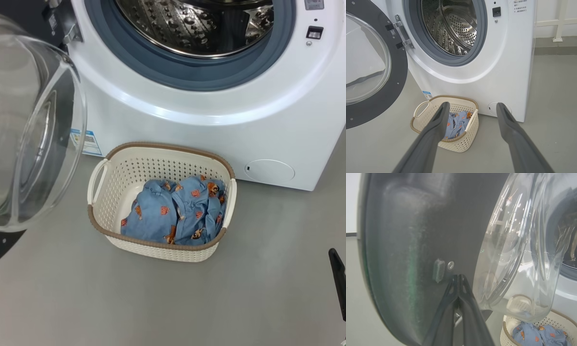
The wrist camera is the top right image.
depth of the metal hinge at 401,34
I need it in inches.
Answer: 19.6
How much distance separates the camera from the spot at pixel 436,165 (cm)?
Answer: 48.2
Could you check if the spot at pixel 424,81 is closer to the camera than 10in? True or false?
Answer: false
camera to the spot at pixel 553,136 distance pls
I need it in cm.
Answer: 44.8
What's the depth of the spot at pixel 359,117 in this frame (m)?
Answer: 0.442
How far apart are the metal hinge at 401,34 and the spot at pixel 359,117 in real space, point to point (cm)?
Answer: 35.2
